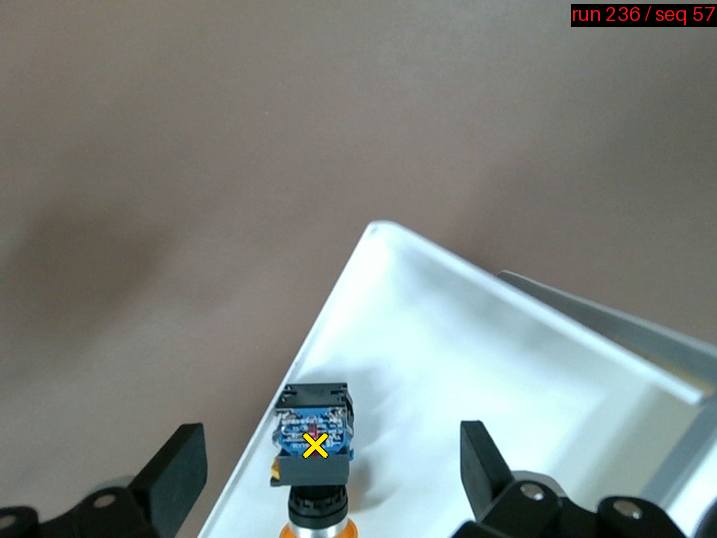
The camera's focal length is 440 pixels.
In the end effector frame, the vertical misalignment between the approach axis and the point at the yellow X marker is 3.5 cm down.
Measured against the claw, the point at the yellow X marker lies left.
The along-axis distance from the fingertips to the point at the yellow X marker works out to 5.1 cm.
